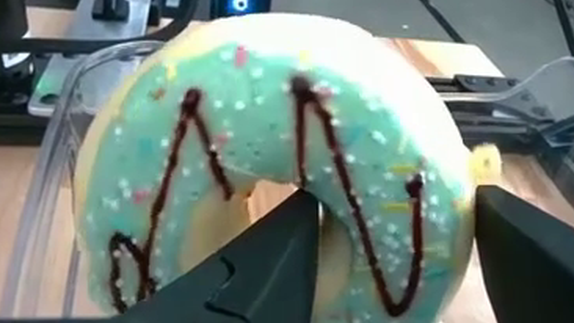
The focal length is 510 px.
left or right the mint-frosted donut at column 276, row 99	Left.
